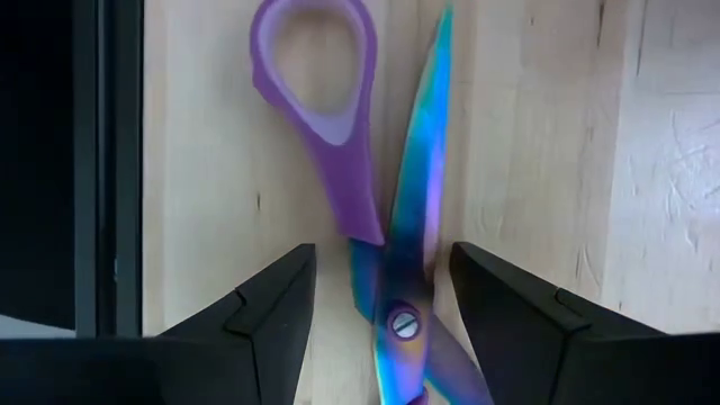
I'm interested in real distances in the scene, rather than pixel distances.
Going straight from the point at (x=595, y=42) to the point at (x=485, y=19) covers 0.03 meters.
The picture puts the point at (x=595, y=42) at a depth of 0.10 meters.
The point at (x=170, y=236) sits 0.11 meters from the camera.
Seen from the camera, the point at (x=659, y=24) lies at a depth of 0.10 meters.
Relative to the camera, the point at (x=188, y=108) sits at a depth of 0.10 meters.
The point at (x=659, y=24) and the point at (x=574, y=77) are 0.03 meters apart.
